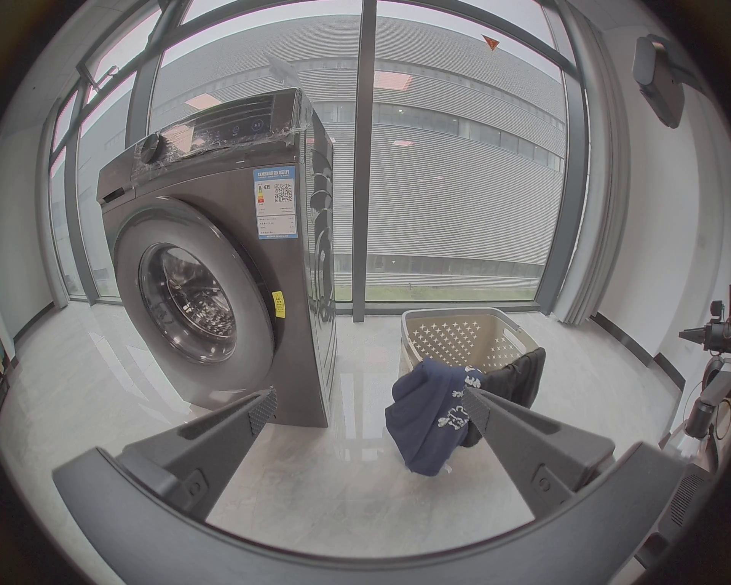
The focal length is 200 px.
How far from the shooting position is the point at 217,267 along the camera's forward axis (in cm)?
28.3

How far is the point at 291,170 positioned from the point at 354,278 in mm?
781

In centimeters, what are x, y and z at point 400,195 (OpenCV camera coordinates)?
(18.9, -52.4, 99.8)

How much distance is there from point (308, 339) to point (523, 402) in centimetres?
58.7

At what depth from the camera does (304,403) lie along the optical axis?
1.596 feet

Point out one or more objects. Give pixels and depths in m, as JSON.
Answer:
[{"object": "navy printed garment", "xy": [427, 415], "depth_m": 0.367}, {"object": "dark grey washing machine", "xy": [227, 252], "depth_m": 0.260}, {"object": "black garment", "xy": [522, 376], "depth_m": 0.394}, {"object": "beige laundry basket", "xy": [457, 335], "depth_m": 0.648}]

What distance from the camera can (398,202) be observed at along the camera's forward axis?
101.6cm

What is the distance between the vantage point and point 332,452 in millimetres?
497

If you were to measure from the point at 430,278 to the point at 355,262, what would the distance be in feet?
1.748

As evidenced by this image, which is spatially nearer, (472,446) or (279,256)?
(279,256)

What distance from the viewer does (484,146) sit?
0.872 metres

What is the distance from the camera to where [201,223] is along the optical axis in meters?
0.242

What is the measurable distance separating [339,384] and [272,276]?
58.1 centimetres

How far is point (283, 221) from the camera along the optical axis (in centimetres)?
28.4

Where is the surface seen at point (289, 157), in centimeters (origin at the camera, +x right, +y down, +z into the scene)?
(-11.0, -19.5, 24.2)

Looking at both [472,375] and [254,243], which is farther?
[472,375]

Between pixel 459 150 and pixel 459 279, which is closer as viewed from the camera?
pixel 459 150

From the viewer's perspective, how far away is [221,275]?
0.958 ft
